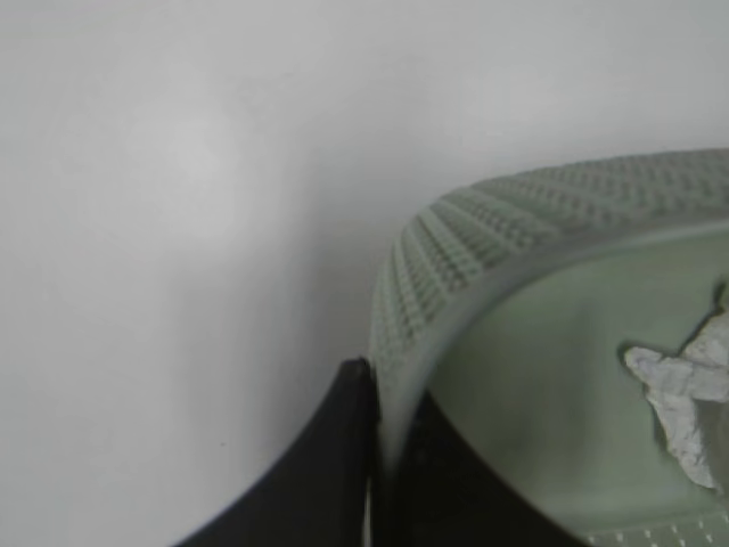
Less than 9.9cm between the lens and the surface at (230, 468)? No
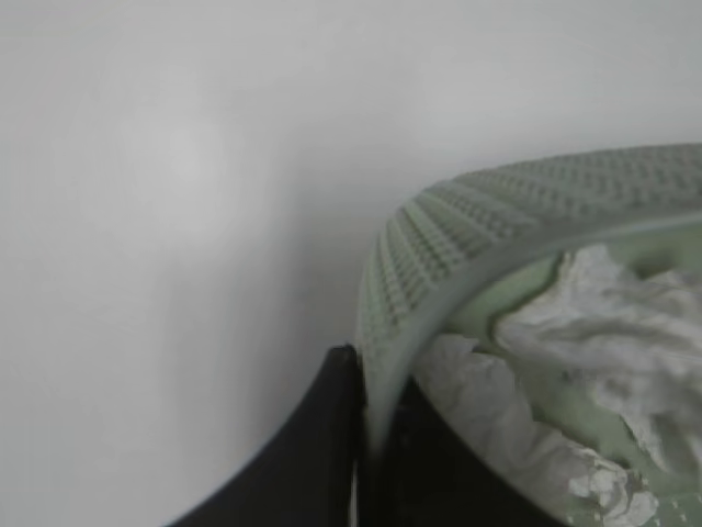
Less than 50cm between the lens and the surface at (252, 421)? Yes
